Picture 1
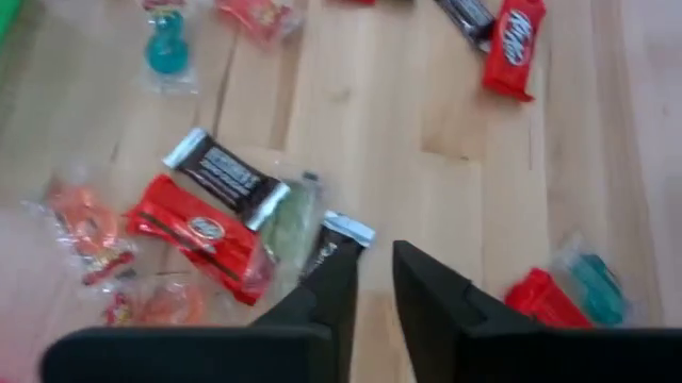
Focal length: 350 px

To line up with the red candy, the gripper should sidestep right.
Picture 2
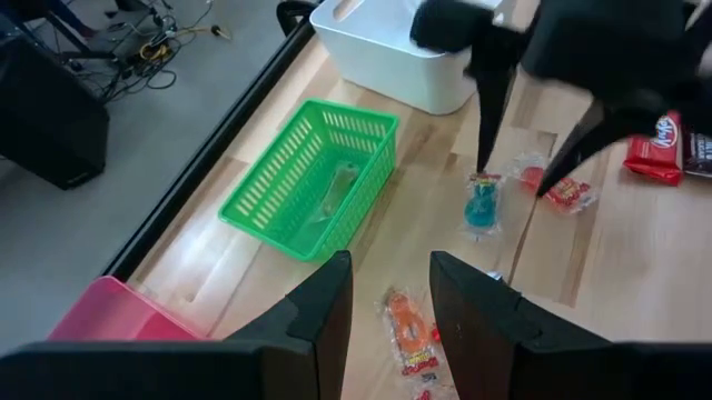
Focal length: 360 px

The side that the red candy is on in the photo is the right.
